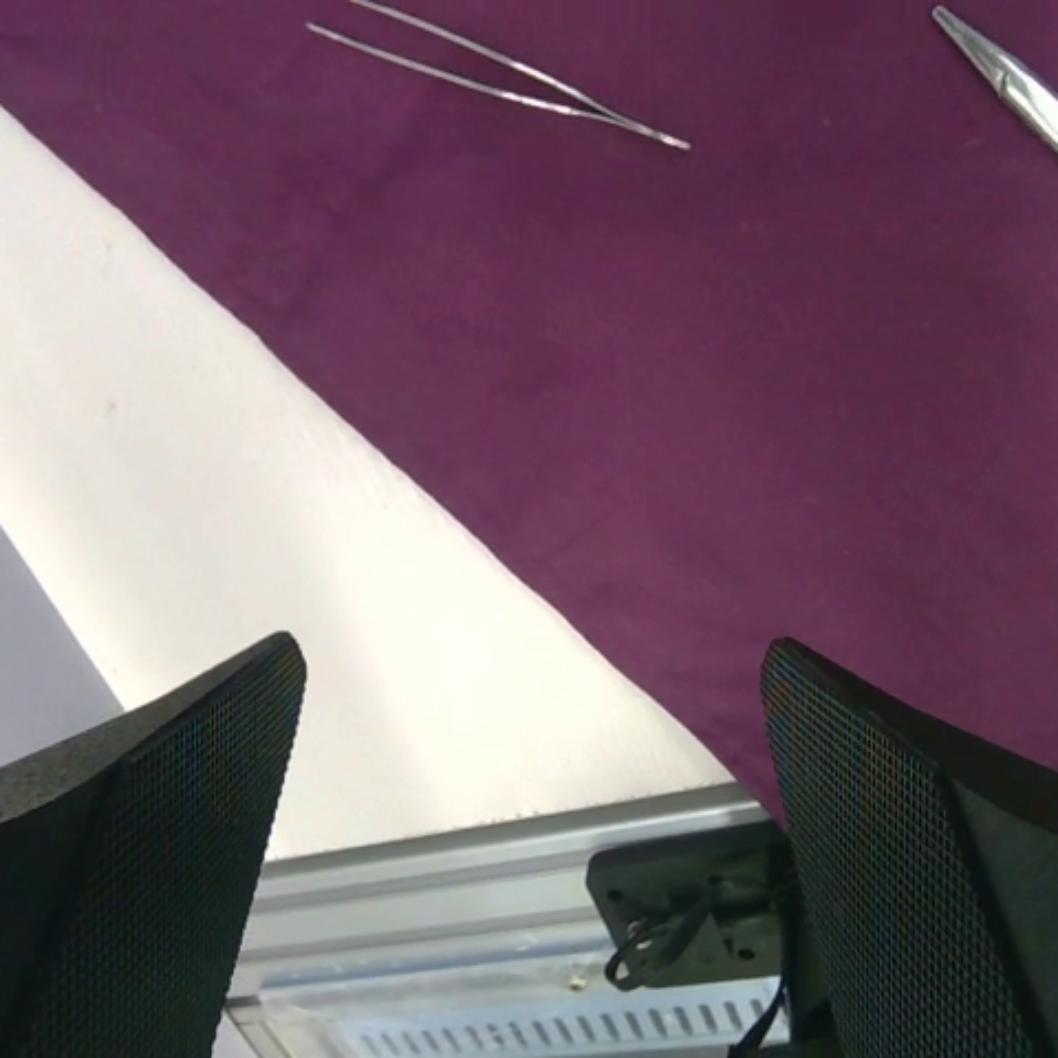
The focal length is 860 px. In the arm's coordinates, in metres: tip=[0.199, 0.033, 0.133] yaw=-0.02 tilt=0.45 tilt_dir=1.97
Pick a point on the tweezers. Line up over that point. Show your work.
Tweezers: pixel (598, 111)
Spot straight below the gripper: (614, 430)
Error right in the picture ~ -0.007 m
Error up in the picture ~ 0.086 m
Picture right, in the arm's axes = (cos(yaw), sin(yaw)) = (cos(-0.02), sin(-0.02)) = (1.000, -0.020)
Picture up, in the arm's axes = (-sin(yaw), cos(yaw)) = (0.020, 1.000)
Move = error right * picture right + error up * picture up = -0.007 * (1.000, -0.020) + 0.086 * (0.020, 1.000) = (-0.005, 0.086) m
Goal = tip + move = (0.199, 0.033) + (-0.005, 0.086) = (0.194, 0.119) m
Length of the move = sqrt((-0.005)**2 + 0.086**2) = 0.086 m
Lined up to begin with (within 0.02 m)? 0.086 >= 0.02, so no
